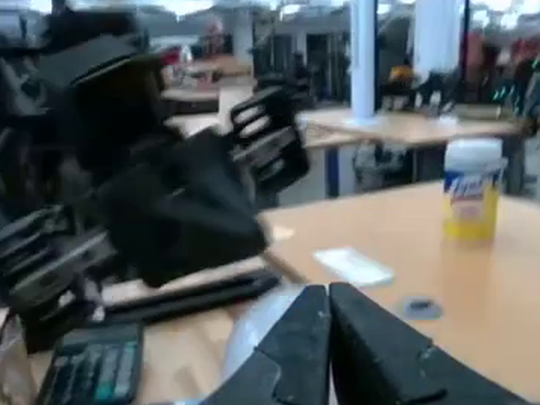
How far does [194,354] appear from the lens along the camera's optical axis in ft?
2.195

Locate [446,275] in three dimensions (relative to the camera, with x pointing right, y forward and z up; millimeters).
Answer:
(315, 864, -130)

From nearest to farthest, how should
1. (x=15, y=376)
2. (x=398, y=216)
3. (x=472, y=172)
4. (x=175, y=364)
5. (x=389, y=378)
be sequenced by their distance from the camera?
(x=389, y=378) < (x=15, y=376) < (x=175, y=364) < (x=472, y=172) < (x=398, y=216)

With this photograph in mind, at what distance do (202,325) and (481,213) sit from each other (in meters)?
0.596

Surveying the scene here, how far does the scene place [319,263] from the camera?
0.954 m

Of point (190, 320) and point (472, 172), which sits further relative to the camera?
point (472, 172)

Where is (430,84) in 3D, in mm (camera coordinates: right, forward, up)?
(1151, 3540, 847)

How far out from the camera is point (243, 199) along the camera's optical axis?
0.217 meters

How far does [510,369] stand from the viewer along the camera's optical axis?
59.4 centimetres

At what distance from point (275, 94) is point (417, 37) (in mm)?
3936

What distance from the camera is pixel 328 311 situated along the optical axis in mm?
87

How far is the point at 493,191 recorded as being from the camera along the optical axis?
96.6 centimetres

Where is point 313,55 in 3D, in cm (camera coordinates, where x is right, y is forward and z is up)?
(44.7, 511.0, 150.7)

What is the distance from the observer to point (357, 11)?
2909 mm

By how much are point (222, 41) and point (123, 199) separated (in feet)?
16.643

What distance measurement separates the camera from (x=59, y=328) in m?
0.232

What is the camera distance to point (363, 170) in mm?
3656

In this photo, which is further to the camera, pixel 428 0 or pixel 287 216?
pixel 428 0

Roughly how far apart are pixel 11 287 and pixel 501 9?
16.374 ft

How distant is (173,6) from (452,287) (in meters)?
4.711

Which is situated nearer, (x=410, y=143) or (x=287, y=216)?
(x=287, y=216)

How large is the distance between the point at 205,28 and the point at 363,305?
5.219 metres

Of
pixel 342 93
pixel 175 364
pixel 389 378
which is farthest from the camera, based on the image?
pixel 342 93
